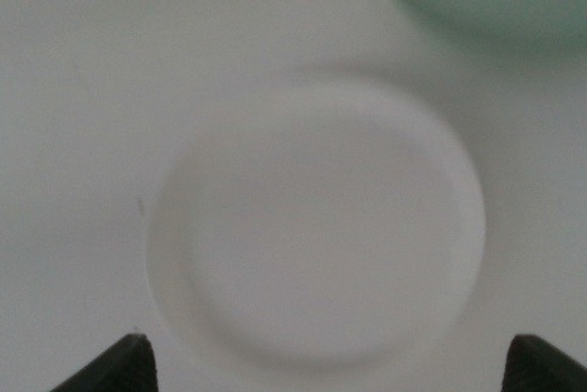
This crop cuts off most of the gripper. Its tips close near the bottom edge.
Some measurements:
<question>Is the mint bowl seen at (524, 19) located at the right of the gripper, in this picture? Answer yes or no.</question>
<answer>Yes.</answer>
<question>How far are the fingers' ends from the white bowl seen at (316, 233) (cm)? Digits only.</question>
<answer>20.2</answer>
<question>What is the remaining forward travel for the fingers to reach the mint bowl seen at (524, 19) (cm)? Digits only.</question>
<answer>25.5</answer>
